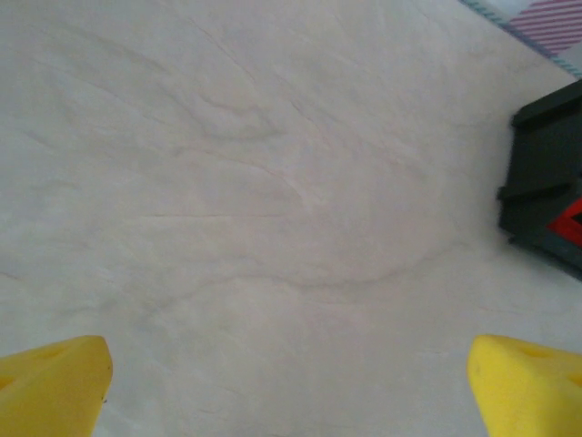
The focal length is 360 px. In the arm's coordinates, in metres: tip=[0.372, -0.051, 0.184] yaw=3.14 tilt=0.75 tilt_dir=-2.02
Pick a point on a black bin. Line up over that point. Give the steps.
Black bin: pixel (546, 196)
Spot straight below the gripper: (195, 319)
Error right in the image ≈ 0.293 m
Error up in the image ≈ 0.099 m
Image right, in the arm's axes = (cos(yaw), sin(yaw)) = (cos(3.14), sin(3.14)) = (-1.000, 0.002)
Image up, in the arm's axes = (-sin(yaw), cos(yaw)) = (-0.002, -1.000)
Move = error right × image right + error up × image up = 0.293 × (-1.000, 0.002) + 0.099 × (-0.002, -1.000) = (-0.293, -0.098) m
New position = tip + move = (0.372, -0.051) + (-0.293, -0.098) = (0.079, -0.149) m
Length of the move = √((-0.293)² + (-0.098)²) = 0.309 m
Lined up already (within 0.02 m)? 0.309 ≥ 0.02, so no
